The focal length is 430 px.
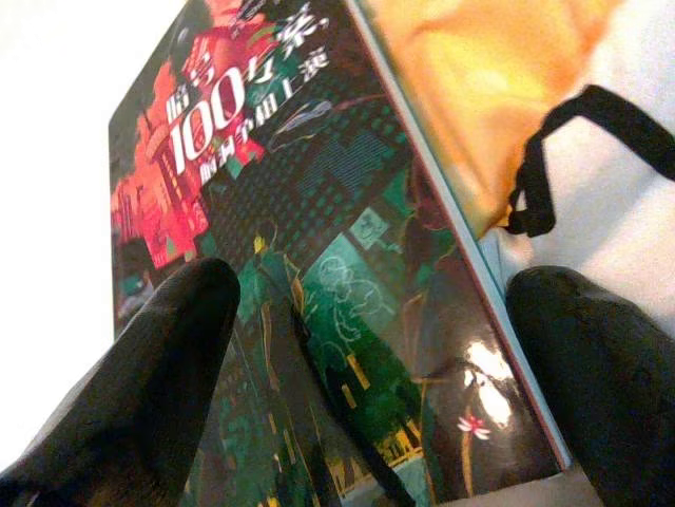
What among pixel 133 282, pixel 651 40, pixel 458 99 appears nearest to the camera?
pixel 651 40

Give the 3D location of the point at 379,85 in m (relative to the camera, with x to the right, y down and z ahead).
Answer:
(0.011, -0.042, 0.108)

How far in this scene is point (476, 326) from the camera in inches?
3.31

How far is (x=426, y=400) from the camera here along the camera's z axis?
3.43 inches

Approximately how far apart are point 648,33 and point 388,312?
0.253 ft

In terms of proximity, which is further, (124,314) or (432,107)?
(124,314)

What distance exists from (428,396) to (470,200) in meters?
0.047

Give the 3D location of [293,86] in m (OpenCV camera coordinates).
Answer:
(-0.012, -0.047, 0.122)

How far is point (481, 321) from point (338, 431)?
4.1 cm

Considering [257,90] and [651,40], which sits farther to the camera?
[257,90]

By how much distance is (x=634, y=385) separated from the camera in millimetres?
63

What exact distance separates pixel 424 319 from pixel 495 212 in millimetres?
34

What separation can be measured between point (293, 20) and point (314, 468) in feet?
0.407

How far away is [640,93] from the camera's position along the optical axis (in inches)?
3.35

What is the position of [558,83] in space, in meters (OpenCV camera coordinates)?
(0.050, -0.037, 0.095)

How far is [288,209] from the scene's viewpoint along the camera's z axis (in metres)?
0.116

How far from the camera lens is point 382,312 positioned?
0.096 m

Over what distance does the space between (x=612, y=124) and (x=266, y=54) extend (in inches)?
3.79

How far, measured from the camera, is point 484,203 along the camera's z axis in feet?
0.338

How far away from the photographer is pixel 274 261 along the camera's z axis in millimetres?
117

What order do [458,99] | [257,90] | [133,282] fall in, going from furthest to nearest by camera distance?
[133,282], [257,90], [458,99]

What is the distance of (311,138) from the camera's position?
0.115 meters

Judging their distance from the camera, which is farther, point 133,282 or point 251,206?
point 133,282
